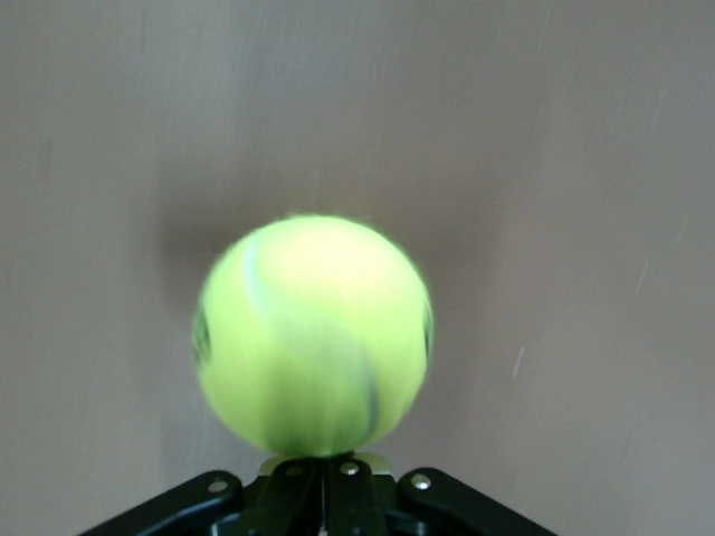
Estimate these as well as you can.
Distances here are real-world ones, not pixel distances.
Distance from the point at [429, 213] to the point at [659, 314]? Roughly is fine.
11 centimeters

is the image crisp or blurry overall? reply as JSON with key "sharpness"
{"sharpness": "blurry"}

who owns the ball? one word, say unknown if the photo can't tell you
Unknown

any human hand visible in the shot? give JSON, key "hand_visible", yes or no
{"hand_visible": "no"}

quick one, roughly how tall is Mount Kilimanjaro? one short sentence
Mount Kilimanjaro is about 5,895 m tall.

